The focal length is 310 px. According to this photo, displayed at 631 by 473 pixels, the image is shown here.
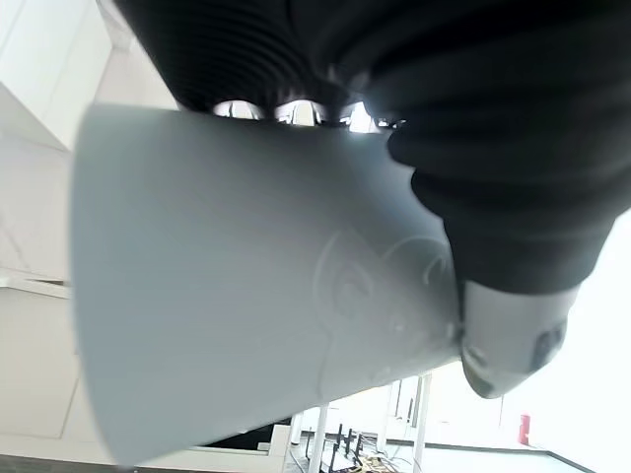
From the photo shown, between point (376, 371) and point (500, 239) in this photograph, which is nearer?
point (500, 239)

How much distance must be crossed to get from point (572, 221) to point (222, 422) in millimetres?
91

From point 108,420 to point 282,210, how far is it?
6.2 centimetres

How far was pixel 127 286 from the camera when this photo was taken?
0.065m

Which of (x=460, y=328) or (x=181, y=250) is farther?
(x=460, y=328)

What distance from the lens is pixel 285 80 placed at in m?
0.075

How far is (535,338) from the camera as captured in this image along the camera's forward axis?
76 millimetres

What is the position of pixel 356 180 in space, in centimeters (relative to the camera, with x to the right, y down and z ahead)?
(0.9, -2.0, 8.3)

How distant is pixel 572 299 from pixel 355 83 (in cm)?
6.9

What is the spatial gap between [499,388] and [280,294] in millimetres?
70

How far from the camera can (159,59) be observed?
6.8 cm

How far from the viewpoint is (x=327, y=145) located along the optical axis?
8.5 cm

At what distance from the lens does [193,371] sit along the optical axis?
0.071m

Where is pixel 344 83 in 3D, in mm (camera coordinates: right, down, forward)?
(5, -35, 63)

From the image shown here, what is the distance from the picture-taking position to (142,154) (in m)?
0.070

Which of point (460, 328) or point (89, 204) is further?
point (460, 328)

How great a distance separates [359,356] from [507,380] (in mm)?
43

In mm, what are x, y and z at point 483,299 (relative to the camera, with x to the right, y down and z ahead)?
(40, 11, 76)

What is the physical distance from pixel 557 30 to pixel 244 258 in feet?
0.219

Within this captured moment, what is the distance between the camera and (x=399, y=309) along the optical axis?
0.084m

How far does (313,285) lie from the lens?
7.6 cm
